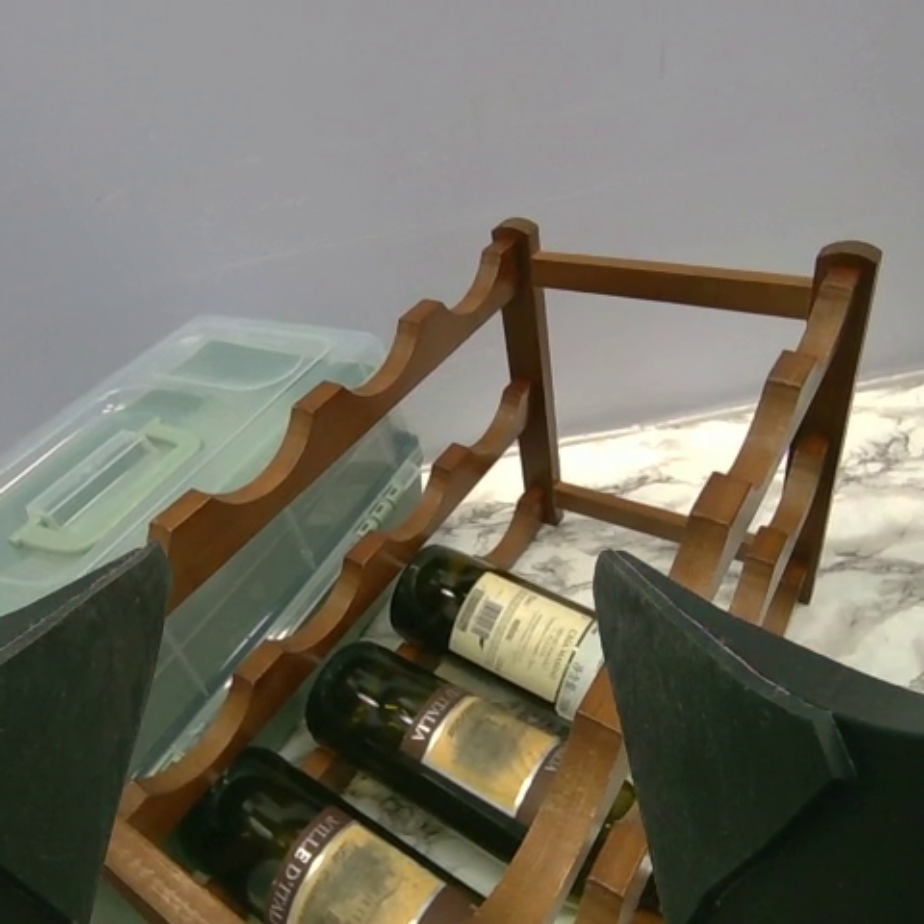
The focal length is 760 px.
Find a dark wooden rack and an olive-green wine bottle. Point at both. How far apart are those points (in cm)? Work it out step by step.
Dark wooden rack: at (208, 520), depth ≈ 34.8 cm
Olive-green wine bottle: at (443, 745), depth ≈ 41.7 cm
Difference in the image plane ≈ 17.1 cm
Depth difference = 41.7 - 34.8 = 6.9 cm
Distance = √(difference in the image plane² + depth difference²) = √(17.1² + 6.9²) = 18.4 cm
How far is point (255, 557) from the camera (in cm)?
45.8
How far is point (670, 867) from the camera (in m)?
0.106
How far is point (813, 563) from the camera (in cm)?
51.7
